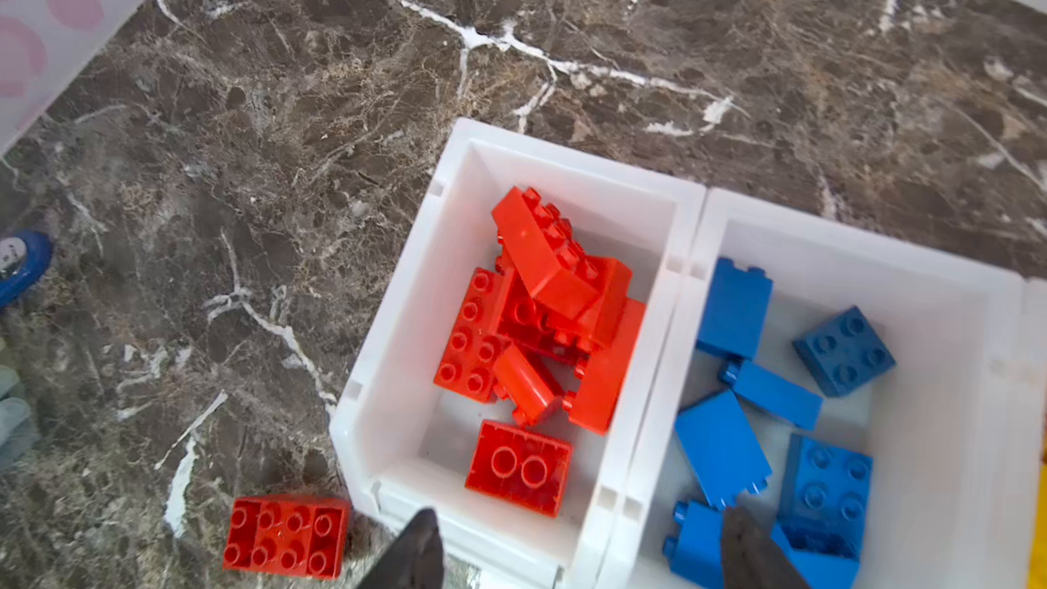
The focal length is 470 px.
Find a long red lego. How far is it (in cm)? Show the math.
Pixel: (290, 531)
Edge pixels: (230, 528), (345, 541)
Apparent size = sqrt((345 - 230)^2 + (541 - 528)^2) = 116 px
Real size: about 6.3 cm
Depth = focal length * real size / apparent size = 470 * 6.3 / 116 = 25.5 cm
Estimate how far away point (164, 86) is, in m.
0.349
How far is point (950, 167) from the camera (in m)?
0.270
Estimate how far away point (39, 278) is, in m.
0.320
